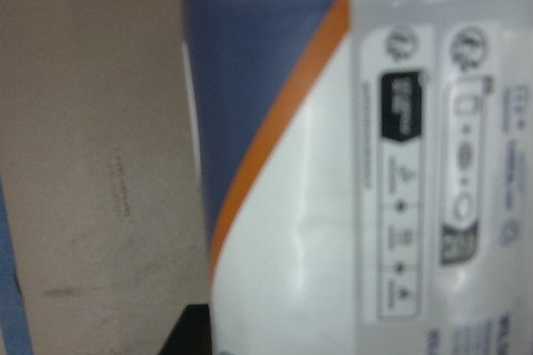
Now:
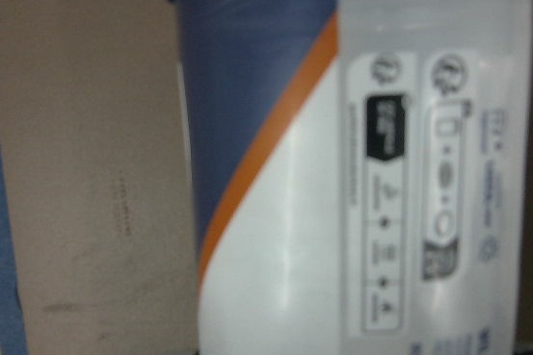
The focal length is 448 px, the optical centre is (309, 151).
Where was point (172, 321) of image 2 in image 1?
[175, 304]
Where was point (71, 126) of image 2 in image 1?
[64, 103]
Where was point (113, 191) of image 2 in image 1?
[110, 171]
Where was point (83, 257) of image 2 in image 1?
[82, 239]
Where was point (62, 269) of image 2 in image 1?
[61, 253]
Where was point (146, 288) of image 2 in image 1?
[149, 270]
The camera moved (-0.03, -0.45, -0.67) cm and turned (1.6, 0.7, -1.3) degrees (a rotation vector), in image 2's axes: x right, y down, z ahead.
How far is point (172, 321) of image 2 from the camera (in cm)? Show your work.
In image 1: (175, 304)
Lens distortion: small
Without the rotation = (175, 304) rotated by (-1.6, -0.7, 1.3) degrees = (164, 316)
Disparity in x = 164 − 172 = -8 px, too small to triangulate
Estimated depth ≈ 15.7 cm
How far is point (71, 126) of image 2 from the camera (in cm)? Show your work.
In image 1: (64, 103)
Lens distortion: small
Without the rotation = (64, 103) rotated by (-1.6, -0.7, 1.3) degrees = (59, 110)
Disparity in y = 110 − 126 = -16 px
Pixels from centre = 110 − 151 = -41 px
Depth = (focal length × move down − pixels from centre × move ahead) / disparity = (448 × (-0.45) − (-41) × (-0.67)) / (-16) = (-201.6 − 27.47) / (-16) = -229.07 / (-16) = 14.3 cm
